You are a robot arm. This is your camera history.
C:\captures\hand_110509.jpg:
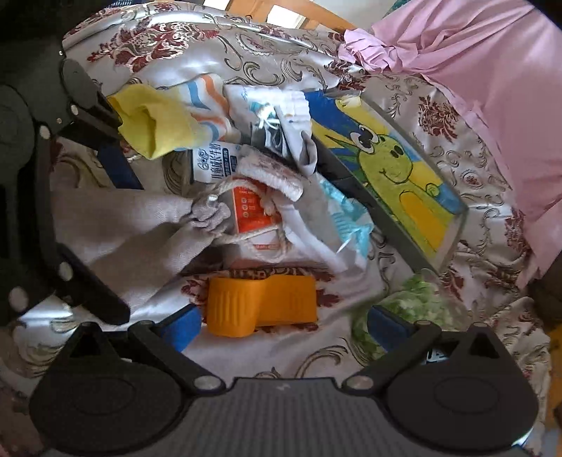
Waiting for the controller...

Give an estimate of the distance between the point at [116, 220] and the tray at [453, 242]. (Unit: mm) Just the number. 474
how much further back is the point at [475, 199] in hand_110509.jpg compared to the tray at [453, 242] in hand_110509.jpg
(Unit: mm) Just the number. 76
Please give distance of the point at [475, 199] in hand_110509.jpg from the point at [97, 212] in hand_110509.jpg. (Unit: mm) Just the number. 646
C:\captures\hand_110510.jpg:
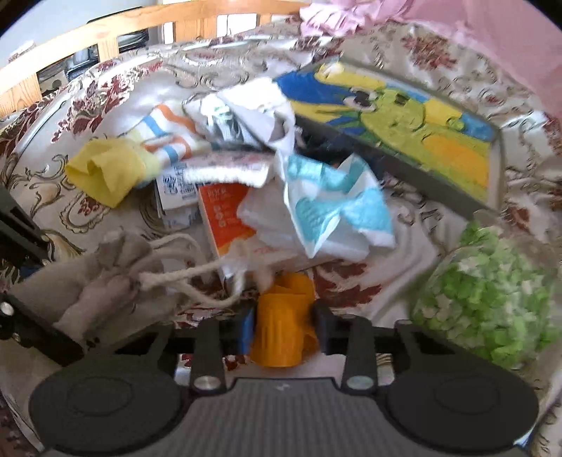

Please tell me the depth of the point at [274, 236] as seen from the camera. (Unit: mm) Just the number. 162
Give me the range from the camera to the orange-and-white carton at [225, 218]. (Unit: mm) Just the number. 176
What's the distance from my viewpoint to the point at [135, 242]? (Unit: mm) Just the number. 126
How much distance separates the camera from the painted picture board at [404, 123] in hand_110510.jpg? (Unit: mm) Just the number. 347
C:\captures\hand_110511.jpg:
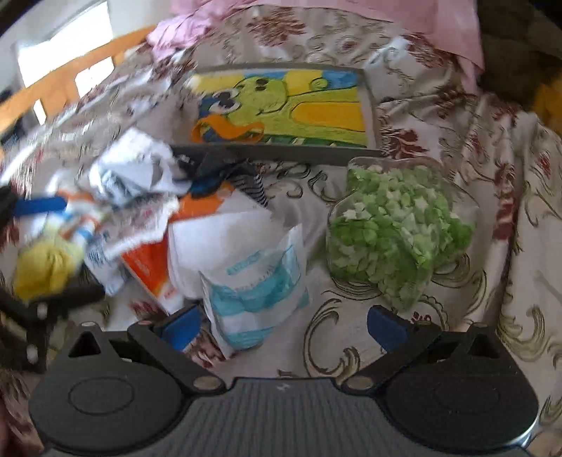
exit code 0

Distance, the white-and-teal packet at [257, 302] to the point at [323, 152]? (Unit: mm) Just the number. 208
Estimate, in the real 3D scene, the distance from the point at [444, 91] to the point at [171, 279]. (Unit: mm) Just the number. 600
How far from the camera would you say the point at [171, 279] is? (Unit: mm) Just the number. 186
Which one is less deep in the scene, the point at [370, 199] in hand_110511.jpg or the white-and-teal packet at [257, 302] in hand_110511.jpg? white-and-teal packet at [257, 302] in hand_110511.jpg
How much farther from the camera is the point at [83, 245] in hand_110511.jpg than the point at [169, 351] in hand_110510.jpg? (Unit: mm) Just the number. 116
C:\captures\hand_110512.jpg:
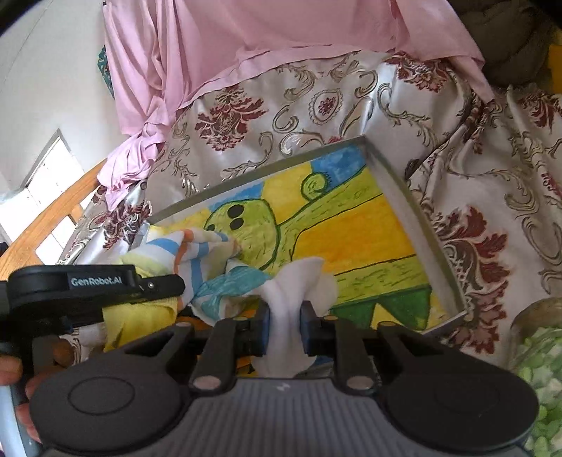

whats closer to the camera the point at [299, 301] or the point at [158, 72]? point at [299, 301]
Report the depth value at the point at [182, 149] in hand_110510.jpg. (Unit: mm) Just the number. 208
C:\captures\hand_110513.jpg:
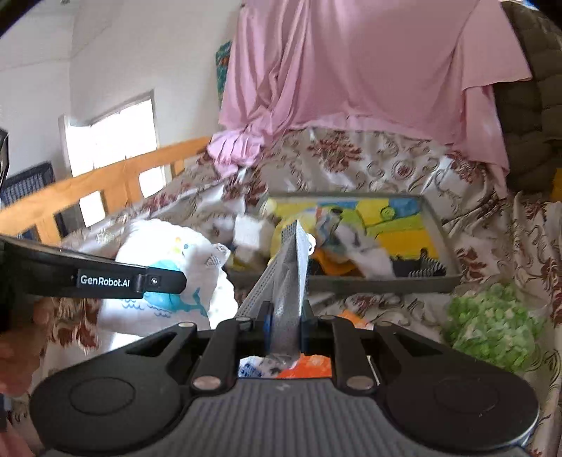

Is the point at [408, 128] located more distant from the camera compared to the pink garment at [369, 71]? nope
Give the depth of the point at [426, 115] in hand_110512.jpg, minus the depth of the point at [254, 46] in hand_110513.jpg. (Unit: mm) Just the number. -617
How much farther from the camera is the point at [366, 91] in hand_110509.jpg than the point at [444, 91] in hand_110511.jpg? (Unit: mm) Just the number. 109
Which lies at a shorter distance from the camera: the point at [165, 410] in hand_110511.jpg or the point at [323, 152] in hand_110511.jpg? point at [165, 410] in hand_110511.jpg
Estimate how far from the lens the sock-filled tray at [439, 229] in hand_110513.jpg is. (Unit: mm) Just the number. 416
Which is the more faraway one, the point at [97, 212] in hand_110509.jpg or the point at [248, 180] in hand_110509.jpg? point at [248, 180] in hand_110509.jpg
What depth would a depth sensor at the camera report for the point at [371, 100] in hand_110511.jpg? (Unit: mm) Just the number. 351
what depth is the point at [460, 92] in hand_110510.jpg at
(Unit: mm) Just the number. 370
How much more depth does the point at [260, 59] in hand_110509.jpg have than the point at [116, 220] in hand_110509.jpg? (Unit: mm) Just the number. 197
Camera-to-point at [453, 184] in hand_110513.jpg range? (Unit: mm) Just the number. 518
